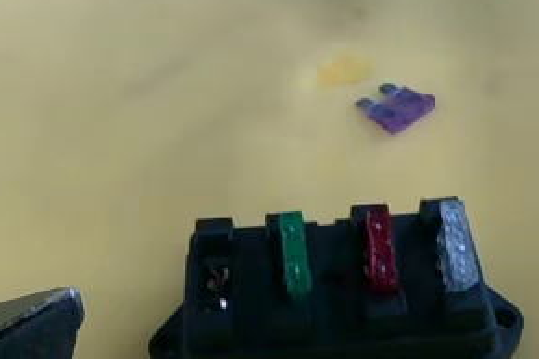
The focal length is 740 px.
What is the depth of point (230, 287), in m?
0.146
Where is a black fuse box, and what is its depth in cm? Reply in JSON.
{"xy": [343, 321], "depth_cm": 14.0}
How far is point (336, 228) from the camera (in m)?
0.153
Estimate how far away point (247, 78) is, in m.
0.233
